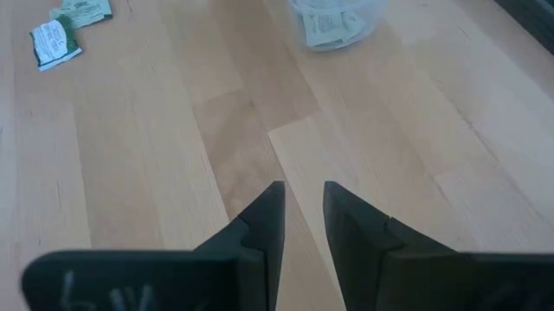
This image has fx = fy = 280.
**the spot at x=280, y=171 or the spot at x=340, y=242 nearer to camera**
spot at x=340, y=242

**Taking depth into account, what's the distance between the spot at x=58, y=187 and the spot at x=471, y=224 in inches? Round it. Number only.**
11

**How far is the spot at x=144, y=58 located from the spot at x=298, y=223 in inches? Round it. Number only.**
8

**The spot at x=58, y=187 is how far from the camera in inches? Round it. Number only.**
8

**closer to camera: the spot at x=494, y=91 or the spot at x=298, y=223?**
spot at x=298, y=223

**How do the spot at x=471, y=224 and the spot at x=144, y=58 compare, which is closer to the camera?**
spot at x=471, y=224

